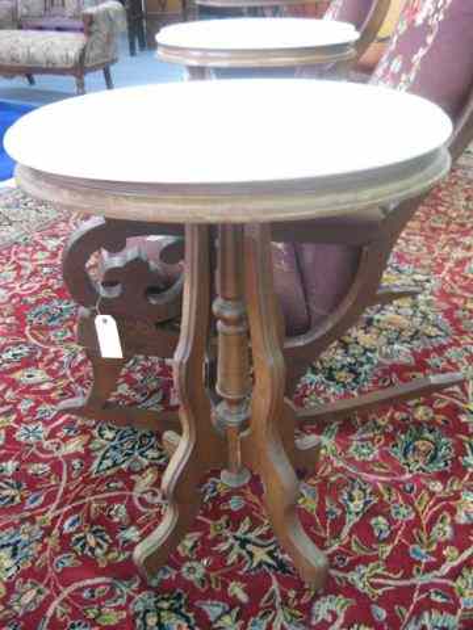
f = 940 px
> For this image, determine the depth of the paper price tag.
1.53 m.
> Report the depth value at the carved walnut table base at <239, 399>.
1.54 m.
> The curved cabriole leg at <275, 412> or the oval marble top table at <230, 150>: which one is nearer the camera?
The oval marble top table.
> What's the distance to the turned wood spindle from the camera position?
1.47 m.
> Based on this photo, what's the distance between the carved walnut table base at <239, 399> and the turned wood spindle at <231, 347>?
0.11 m.
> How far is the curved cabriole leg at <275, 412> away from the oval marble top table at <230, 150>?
0.45 m.
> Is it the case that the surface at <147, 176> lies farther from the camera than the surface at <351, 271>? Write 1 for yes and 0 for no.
0
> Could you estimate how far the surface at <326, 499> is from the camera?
1.65 m.
